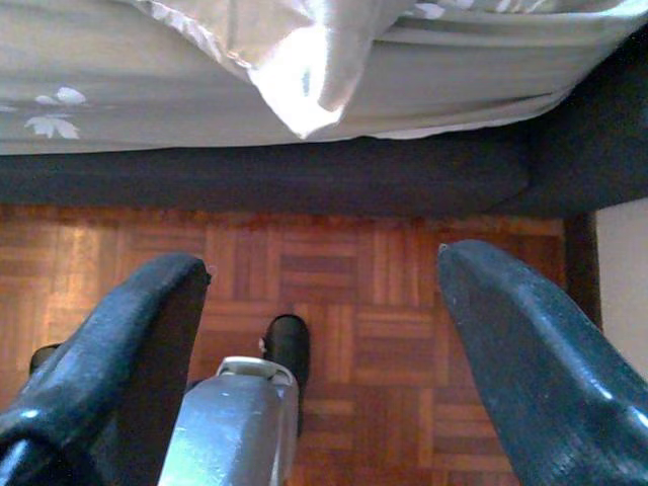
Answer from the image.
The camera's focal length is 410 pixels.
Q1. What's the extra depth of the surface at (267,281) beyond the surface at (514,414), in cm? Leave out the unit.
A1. 60.9

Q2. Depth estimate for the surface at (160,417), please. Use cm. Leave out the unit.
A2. 7.1

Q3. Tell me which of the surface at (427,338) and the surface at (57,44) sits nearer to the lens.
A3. surface at (57,44)

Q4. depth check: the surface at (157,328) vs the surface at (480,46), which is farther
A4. surface at (480,46)

